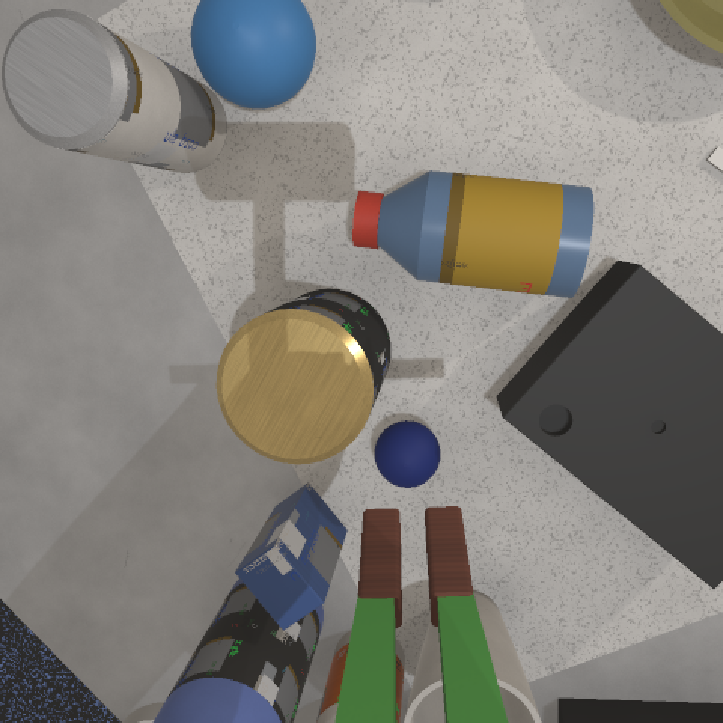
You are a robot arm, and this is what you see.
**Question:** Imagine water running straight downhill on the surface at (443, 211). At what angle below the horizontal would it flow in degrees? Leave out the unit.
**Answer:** 16

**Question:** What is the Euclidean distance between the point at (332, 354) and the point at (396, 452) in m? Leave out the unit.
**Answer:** 0.103

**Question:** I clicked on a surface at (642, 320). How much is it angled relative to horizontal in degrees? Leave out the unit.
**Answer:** 0

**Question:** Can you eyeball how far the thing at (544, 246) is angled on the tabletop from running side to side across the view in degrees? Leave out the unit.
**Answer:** 6

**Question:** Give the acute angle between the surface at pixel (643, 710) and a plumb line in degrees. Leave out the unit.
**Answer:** 0

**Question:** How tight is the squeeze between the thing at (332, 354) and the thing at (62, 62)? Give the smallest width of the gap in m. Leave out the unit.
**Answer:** 0.093

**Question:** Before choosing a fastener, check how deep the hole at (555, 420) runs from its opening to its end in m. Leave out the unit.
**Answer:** 0.008

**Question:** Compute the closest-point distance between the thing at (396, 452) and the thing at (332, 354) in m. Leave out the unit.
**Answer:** 0.020

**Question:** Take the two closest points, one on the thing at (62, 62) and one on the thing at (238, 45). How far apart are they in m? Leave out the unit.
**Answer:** 0.005

